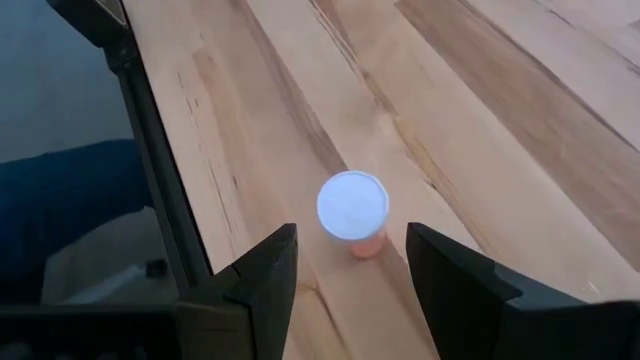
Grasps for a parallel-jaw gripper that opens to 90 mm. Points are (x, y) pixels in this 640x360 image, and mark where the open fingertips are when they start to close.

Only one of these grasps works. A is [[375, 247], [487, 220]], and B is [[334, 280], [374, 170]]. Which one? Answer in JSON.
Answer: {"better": "B", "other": "finger_hits_object"}

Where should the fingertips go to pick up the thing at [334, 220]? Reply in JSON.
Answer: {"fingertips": [[306, 241], [409, 206]]}

